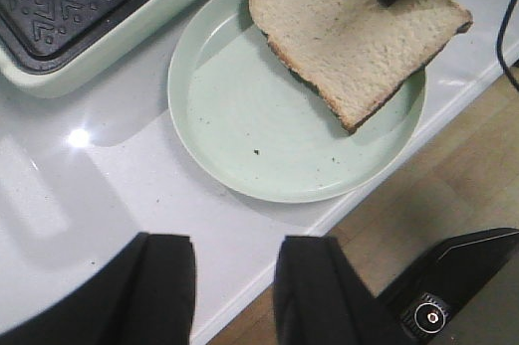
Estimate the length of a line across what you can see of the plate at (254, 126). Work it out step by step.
Actual size: about 17.6 cm
Opposite edges: (175, 49), (389, 162)
Apparent size = sqrt((389 - 175)^2 + (162 - 49)^2) = 242 px
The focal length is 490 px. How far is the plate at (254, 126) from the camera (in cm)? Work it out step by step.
Depth = focal length * actual size / apparent size = 490 * 17.6 / 242 = 35.6 cm
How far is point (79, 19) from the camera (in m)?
0.347
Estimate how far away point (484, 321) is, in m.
0.724
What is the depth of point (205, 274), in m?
0.345
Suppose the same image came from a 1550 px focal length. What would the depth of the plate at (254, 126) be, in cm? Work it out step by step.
Depth = focal length * actual size / apparent size = 1550 * 17.6 / 242 = 112.7 cm
